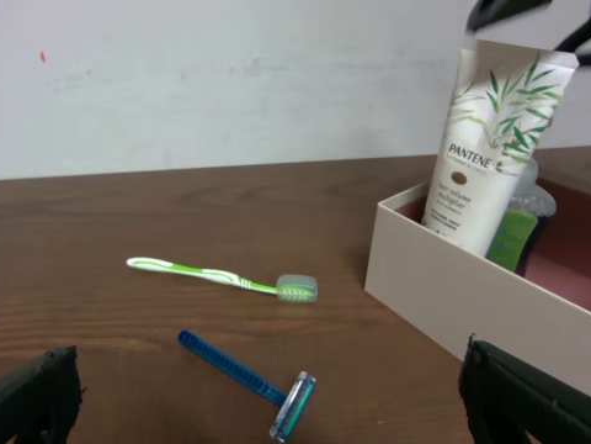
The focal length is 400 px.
wrist-cam gripper alignment to the white Pantene tube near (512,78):
15.1 centimetres right; 4.5 centimetres up
in-hand camera vertical offset from the tool axis to the blue razor:
14.6 centimetres down
distance, fingertips to the green toothbrush:
26.3 centimetres
left or right from the gripper to the blue razor:
right
the blue razor z distance from camera:
25.9 centimetres
the white Pantene tube forward separation from the fingertips along the gripper's pointing direction:
18.3 centimetres
